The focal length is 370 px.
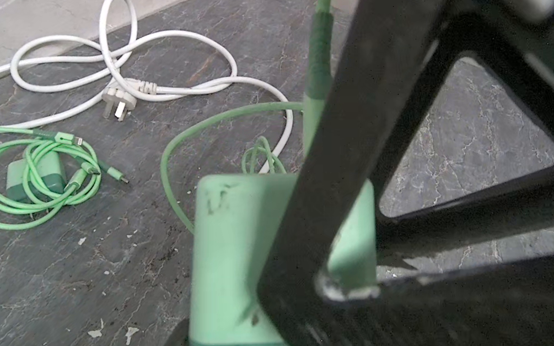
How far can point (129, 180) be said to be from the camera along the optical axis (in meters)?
0.361

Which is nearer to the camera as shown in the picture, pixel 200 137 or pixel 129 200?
pixel 129 200

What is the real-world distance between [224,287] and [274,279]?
1.6 cm

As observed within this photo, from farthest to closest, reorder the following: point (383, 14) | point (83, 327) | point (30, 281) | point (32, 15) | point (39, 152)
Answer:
point (32, 15)
point (39, 152)
point (30, 281)
point (83, 327)
point (383, 14)

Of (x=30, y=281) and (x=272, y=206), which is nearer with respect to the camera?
(x=272, y=206)

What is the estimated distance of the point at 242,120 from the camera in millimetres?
416

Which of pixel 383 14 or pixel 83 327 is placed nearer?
pixel 383 14

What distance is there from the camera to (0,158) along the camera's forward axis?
372 mm

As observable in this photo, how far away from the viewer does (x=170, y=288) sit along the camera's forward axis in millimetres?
297

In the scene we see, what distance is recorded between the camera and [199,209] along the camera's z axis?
0.274ft

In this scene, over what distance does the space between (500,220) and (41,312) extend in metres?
0.308

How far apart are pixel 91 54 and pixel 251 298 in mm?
503

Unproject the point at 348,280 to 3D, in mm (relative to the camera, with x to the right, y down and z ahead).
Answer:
(14, 18, 71)

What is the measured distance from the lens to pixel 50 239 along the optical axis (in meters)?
0.320

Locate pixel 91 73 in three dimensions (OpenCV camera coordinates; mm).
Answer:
(-231, -119, 460)

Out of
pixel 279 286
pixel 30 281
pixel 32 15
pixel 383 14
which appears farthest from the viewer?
pixel 32 15

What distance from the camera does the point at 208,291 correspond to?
8.1 cm

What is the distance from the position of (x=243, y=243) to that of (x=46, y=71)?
19.22 inches

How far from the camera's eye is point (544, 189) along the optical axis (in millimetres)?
85

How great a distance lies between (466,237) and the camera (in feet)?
0.311

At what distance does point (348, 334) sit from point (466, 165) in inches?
14.62

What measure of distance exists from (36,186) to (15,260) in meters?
0.056

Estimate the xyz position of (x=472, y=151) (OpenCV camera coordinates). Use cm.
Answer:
(21.4, -2.3, 39.6)
